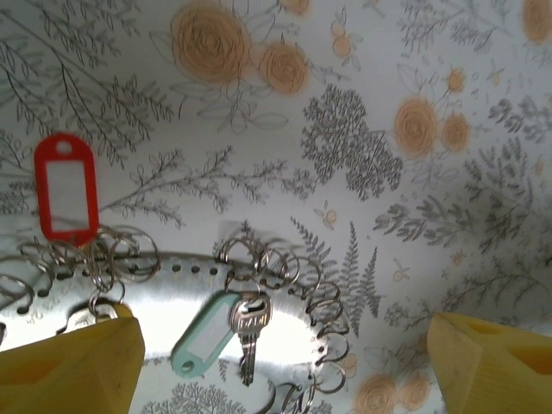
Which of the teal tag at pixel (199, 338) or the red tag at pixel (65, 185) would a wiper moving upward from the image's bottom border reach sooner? the teal tag
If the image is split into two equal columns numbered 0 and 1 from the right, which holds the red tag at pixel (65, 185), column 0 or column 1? column 1
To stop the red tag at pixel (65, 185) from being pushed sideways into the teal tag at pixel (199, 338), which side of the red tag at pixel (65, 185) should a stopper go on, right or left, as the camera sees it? right
